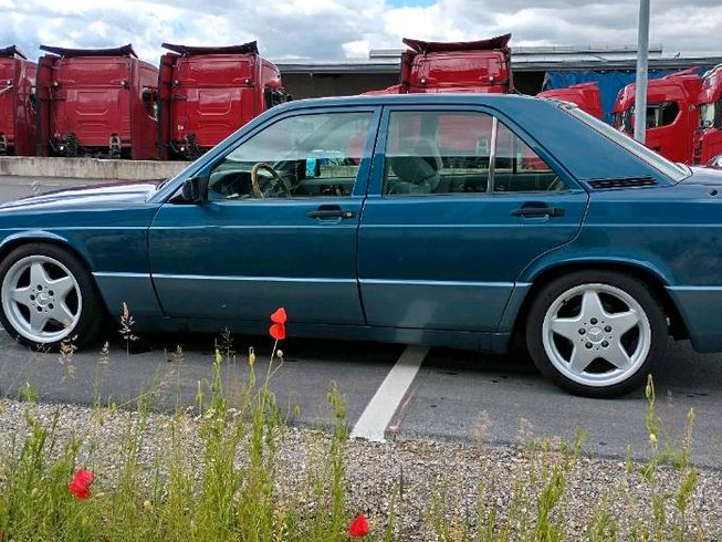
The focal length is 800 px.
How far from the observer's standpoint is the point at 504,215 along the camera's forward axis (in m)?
3.95

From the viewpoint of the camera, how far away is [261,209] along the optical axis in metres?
4.28

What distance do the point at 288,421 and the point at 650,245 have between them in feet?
6.21

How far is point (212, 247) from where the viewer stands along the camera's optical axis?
4.32m

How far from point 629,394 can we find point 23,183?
1702cm

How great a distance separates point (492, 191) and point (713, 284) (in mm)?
1138

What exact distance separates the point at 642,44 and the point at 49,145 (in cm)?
1418

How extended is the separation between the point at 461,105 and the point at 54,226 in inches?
94.6

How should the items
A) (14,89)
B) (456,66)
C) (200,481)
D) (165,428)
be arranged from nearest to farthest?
(200,481)
(165,428)
(456,66)
(14,89)

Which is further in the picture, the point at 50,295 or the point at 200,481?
the point at 50,295

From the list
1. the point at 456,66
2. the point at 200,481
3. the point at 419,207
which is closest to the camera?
the point at 200,481

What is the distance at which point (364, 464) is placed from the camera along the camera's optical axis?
3.05 metres

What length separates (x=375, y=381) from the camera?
4292 millimetres

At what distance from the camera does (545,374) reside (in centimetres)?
405

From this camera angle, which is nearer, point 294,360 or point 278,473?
point 278,473

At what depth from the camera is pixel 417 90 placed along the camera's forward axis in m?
15.2

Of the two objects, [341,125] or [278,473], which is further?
[341,125]

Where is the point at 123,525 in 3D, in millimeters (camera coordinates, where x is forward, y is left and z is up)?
(2330, 674, -720)

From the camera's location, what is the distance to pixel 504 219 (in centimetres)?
395

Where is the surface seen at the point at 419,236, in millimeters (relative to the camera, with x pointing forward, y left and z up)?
(4046, -296, 178)

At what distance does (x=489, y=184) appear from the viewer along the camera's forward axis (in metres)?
4.07

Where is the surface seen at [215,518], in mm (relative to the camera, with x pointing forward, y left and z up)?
(2250, 400, -676)

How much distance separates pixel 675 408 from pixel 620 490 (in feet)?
4.66
